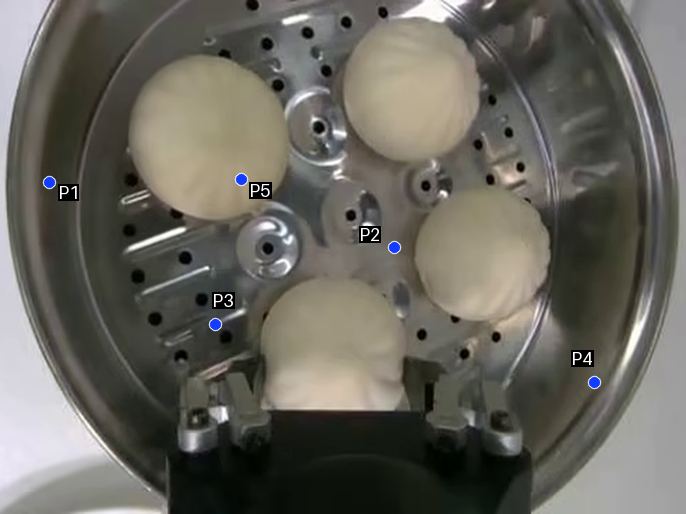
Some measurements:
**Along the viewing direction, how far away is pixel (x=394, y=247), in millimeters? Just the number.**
265

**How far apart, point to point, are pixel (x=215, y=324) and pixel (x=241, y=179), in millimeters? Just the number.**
78

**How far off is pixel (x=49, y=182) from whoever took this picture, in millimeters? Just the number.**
166

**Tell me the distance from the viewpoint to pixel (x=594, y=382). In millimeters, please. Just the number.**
232

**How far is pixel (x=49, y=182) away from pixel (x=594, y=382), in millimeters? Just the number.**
260

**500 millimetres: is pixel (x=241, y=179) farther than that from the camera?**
No.

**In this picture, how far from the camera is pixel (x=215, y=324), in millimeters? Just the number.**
234

